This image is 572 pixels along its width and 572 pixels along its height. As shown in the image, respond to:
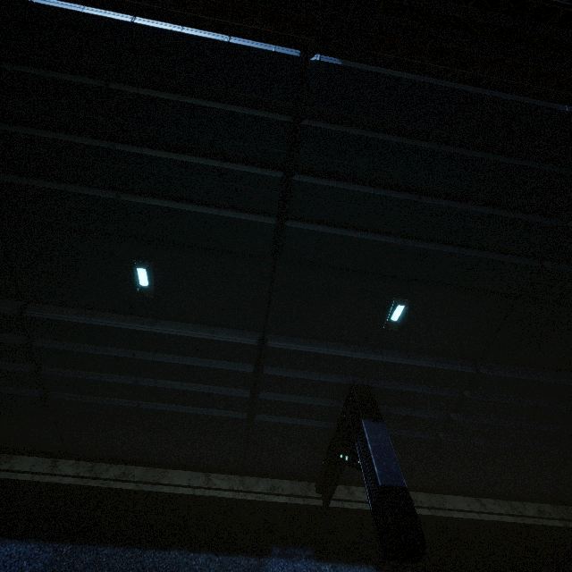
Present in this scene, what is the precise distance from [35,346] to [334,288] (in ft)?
25.6

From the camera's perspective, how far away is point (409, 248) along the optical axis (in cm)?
620

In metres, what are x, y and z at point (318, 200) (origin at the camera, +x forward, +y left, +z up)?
(5.74, -0.65, 1.71)

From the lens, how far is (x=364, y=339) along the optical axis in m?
7.56

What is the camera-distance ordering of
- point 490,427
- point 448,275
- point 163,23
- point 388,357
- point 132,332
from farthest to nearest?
point 490,427, point 388,357, point 132,332, point 448,275, point 163,23

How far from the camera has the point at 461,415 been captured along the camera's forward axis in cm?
879

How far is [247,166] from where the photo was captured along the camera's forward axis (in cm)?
552

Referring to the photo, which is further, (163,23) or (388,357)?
(388,357)

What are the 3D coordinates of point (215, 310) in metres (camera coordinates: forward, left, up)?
(7.15, 1.75, -0.61)

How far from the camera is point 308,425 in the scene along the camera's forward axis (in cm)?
877

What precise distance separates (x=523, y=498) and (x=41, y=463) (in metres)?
17.3

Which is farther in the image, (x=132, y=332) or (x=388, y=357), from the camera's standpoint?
(x=388, y=357)

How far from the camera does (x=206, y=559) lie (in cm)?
794

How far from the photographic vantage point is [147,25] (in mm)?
4520

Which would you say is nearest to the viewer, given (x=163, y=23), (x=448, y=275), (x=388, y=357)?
(x=163, y=23)

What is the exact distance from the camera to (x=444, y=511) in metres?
10.1

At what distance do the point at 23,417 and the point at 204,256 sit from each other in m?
8.24

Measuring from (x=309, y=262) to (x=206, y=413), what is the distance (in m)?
5.64

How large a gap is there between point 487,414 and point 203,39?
11.4 meters

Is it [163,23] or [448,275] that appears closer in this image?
[163,23]

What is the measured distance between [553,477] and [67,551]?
622 inches

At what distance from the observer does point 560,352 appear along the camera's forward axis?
25.5 feet

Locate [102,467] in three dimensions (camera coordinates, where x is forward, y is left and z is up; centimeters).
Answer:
(955, 613, -607)
